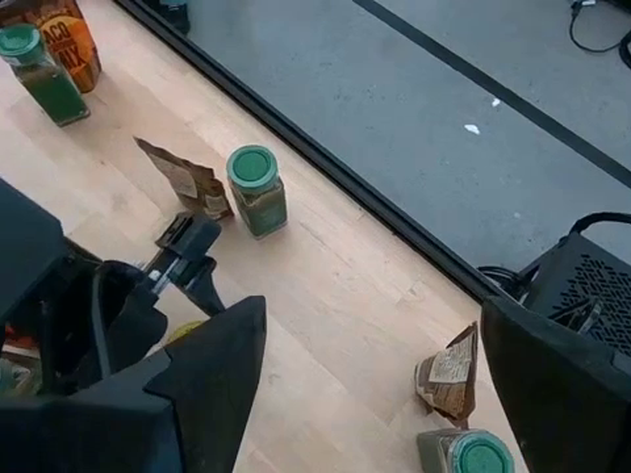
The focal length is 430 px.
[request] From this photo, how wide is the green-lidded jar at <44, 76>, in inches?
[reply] 1.7 in
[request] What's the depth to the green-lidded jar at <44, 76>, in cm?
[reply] 44.8 cm
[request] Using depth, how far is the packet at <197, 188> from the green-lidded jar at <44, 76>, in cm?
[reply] 22.0 cm
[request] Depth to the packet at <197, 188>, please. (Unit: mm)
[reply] 409 mm
